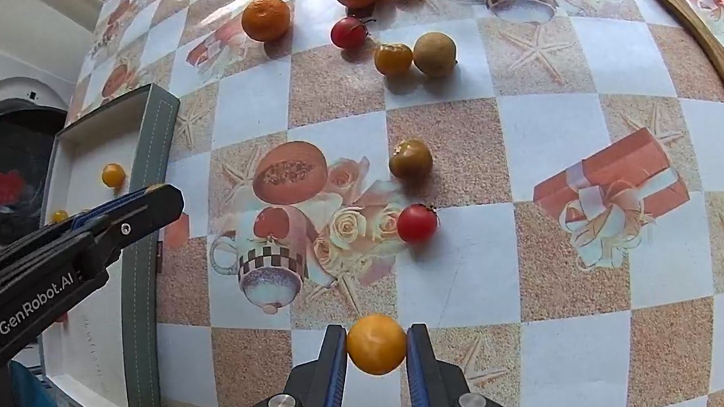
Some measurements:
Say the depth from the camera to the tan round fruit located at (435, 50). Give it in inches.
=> The tan round fruit located at (435, 50) sits about 6.6in away.
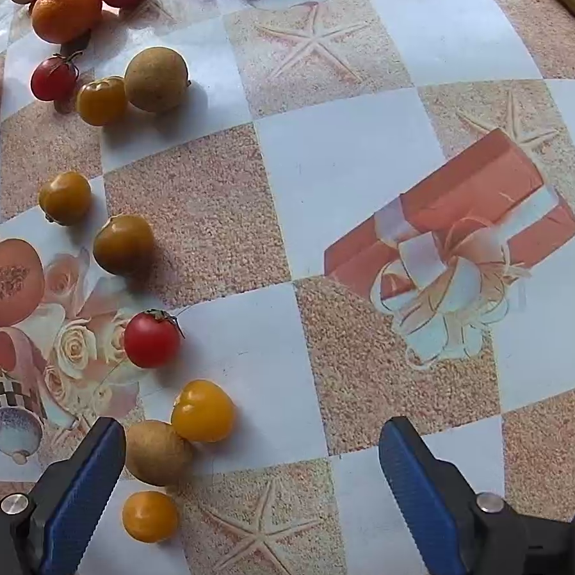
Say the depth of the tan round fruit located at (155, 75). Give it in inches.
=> The tan round fruit located at (155, 75) sits about 4.7in away.
